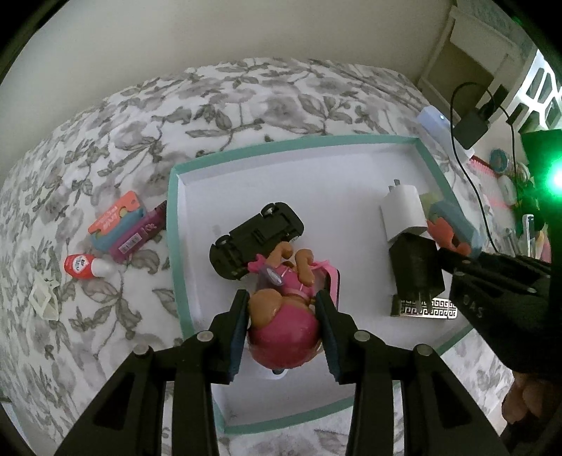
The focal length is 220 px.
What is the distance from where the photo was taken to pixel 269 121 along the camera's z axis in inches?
9.46

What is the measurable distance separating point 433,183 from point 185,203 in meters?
0.291

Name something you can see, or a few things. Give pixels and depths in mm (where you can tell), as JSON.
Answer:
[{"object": "small doll", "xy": [285, 337], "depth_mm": 91}, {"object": "red-capped bottle", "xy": [83, 265]}, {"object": "purple tube", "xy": [139, 235], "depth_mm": 175}, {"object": "upturned black toy car", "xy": [256, 239], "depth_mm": 163}]

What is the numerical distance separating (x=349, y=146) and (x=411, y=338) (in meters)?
0.212

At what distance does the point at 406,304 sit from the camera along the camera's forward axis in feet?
0.525

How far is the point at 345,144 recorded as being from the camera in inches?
8.42

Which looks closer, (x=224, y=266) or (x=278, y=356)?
(x=278, y=356)

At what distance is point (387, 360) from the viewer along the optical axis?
6.1 centimetres

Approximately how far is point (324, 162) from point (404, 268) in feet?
0.453

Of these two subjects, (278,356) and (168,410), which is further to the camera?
(168,410)

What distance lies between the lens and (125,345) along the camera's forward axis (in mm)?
149

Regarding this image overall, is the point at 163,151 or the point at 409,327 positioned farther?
the point at 163,151

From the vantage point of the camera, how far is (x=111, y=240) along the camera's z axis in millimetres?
166

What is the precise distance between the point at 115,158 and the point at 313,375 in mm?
348

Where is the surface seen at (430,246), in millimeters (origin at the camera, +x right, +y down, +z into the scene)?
(136, 5, 161)

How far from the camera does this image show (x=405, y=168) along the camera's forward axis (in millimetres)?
230

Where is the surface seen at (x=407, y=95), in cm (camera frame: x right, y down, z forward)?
(26.1, -29.8, 30.9)

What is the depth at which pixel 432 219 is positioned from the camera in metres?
0.167
